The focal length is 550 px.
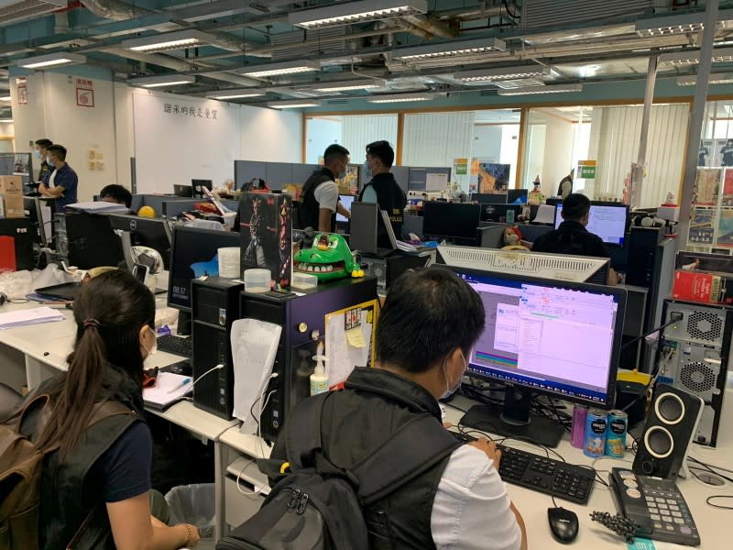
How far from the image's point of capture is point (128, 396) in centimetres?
127

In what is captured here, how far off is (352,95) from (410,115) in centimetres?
123

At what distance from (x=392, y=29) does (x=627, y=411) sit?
4.86 metres

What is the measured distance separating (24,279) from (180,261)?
138 centimetres

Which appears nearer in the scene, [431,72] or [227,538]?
[227,538]

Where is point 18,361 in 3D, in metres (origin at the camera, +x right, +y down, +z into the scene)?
(-1.75, 0.44, 2.75)

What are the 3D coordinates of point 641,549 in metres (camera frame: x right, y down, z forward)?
(0.57, 0.57, 1.13)

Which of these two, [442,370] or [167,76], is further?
[167,76]

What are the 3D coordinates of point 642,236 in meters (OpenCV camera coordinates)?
(1.82, -0.26, 3.60)

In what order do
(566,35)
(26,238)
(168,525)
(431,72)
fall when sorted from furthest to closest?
(431,72)
(566,35)
(26,238)
(168,525)

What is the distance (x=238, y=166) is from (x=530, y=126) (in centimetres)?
527

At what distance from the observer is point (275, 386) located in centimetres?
152

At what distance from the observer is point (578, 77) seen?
28.6 ft

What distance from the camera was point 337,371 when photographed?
1.66 meters

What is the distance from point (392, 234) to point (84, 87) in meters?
8.29

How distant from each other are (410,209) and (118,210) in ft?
14.4

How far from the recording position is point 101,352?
4.06 ft

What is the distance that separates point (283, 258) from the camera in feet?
5.27

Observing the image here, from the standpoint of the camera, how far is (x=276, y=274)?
1.62 meters

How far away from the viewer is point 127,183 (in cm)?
938

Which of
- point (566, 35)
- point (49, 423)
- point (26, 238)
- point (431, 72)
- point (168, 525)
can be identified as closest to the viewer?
point (49, 423)

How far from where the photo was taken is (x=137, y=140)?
948 centimetres

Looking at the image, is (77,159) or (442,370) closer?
(442,370)
